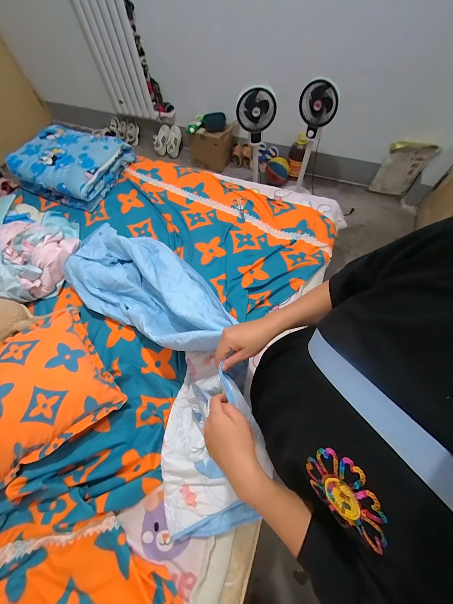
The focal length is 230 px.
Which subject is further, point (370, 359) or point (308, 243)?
point (308, 243)

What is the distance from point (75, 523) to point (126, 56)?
9.014ft

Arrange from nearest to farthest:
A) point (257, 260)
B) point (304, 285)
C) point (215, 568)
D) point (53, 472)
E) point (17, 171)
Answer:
1. point (215, 568)
2. point (53, 472)
3. point (304, 285)
4. point (257, 260)
5. point (17, 171)

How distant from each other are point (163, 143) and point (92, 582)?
2.905m

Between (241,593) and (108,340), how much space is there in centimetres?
91.5

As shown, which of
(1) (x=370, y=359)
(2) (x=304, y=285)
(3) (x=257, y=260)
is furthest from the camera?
(3) (x=257, y=260)

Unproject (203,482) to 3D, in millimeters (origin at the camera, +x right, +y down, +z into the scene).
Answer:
(-67, 536, 692)

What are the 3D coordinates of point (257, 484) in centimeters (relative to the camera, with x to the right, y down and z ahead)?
(4.3, 25.3, 32.1)

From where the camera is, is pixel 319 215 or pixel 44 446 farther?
pixel 319 215

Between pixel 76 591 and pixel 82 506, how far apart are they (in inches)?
8.72

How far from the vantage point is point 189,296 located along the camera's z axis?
855mm

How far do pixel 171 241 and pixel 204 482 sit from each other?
1016 millimetres

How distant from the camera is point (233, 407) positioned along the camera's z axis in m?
0.381

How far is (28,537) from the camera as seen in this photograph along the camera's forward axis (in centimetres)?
69.5

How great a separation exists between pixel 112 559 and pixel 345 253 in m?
2.055

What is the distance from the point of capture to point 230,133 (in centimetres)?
197.8

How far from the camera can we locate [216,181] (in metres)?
1.313

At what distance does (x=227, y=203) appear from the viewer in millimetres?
1296

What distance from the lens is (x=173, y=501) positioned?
2.293 ft

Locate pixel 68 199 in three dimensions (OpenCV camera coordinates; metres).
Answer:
(-0.876, -0.571, 1.288)

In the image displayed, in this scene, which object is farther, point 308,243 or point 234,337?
point 308,243

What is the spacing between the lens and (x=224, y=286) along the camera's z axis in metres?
1.035

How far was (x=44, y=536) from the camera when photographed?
26.65 inches
